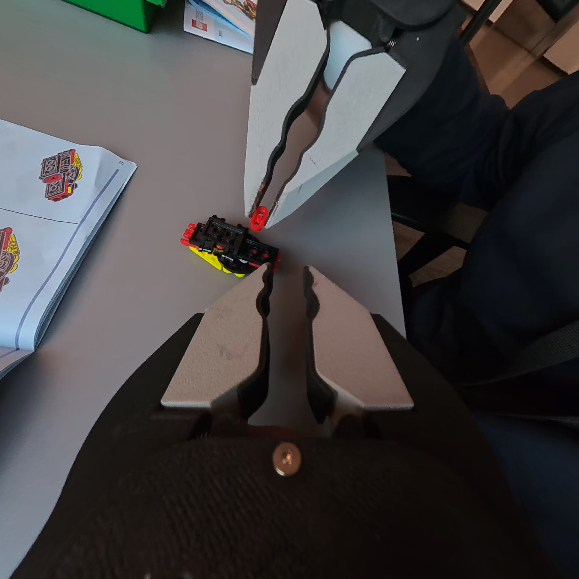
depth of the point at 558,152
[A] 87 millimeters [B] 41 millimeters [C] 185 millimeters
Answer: [C]
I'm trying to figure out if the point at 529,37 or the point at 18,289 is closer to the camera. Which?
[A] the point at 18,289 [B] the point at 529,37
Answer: [A]
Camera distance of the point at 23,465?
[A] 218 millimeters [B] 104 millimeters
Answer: [B]
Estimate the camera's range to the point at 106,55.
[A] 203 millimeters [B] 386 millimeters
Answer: [A]
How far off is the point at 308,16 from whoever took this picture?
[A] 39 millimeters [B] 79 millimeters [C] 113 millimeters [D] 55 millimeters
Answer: [C]
